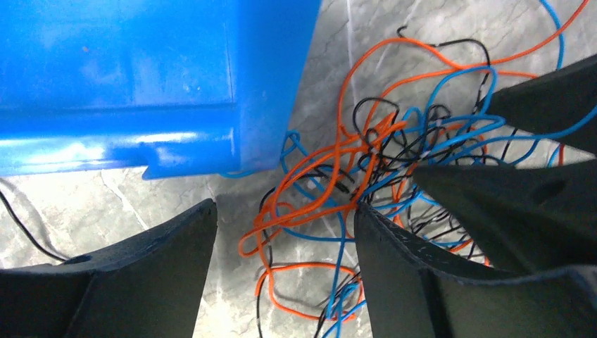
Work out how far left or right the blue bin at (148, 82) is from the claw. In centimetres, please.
left: 5.9
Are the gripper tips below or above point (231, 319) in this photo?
above
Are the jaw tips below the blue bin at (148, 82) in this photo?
yes
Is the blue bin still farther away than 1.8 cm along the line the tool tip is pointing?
yes
